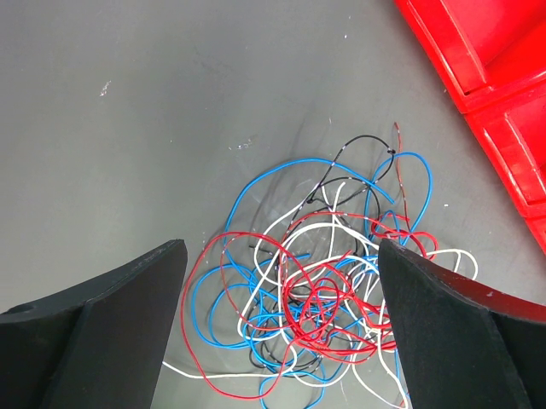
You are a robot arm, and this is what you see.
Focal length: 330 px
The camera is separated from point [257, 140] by 27 cm.
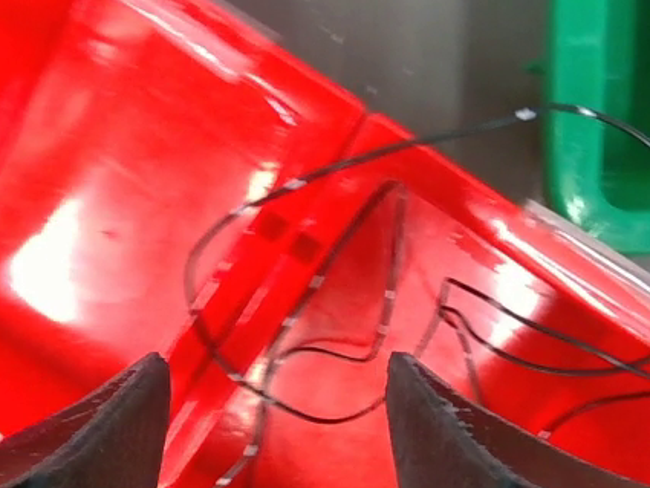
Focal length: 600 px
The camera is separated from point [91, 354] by 23 cm.
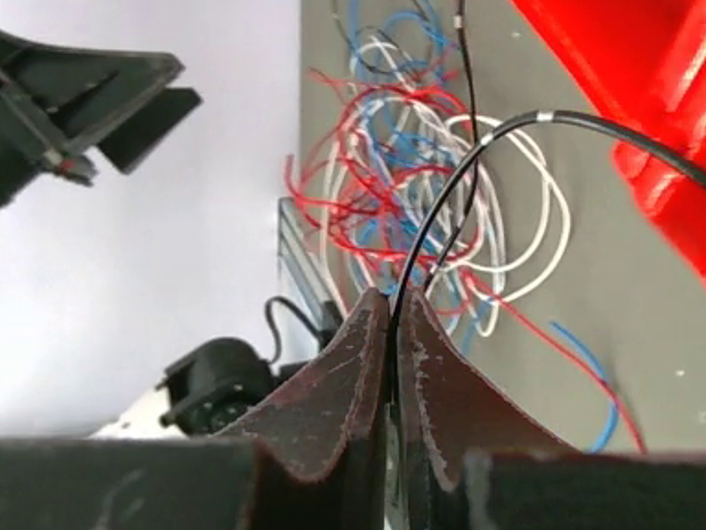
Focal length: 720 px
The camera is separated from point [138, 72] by 42 cm.
